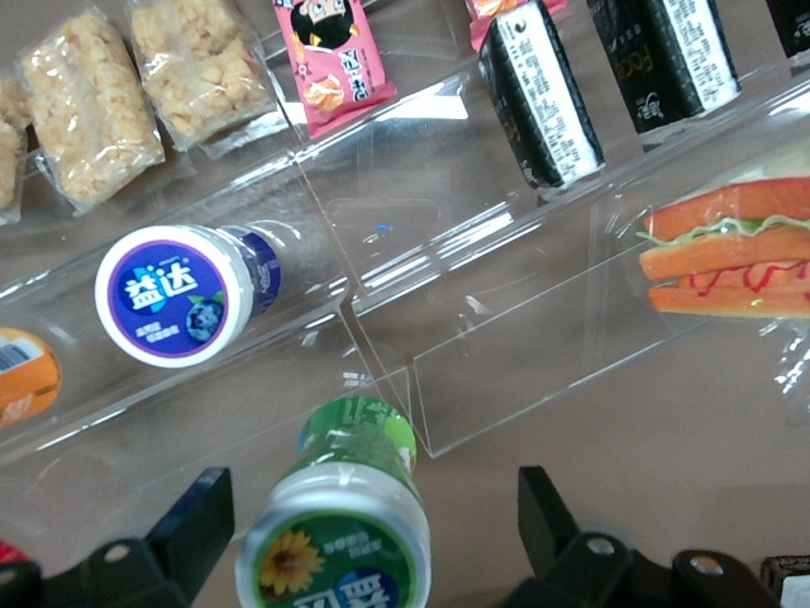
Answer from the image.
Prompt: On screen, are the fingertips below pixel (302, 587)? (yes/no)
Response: No.

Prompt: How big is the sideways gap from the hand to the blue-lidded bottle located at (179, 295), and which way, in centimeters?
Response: I'd say 7.8 centimeters to the left.

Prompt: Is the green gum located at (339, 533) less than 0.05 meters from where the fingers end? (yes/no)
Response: Yes.

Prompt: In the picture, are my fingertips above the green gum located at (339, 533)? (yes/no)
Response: Yes.

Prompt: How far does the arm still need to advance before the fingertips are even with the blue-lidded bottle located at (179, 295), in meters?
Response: Close to 0.035 meters.

